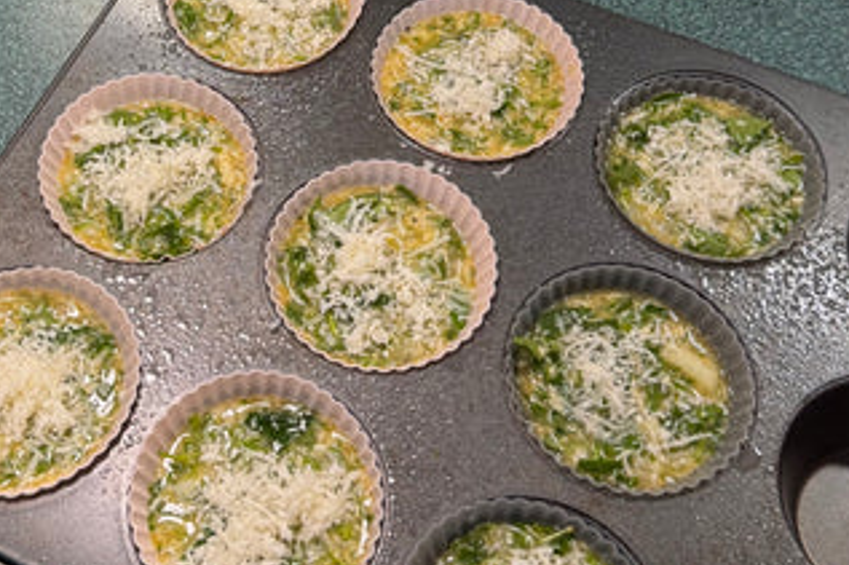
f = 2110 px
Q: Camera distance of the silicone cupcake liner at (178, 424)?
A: 595 mm
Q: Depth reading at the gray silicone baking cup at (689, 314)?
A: 615 mm
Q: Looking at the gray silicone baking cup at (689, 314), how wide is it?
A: 73 mm
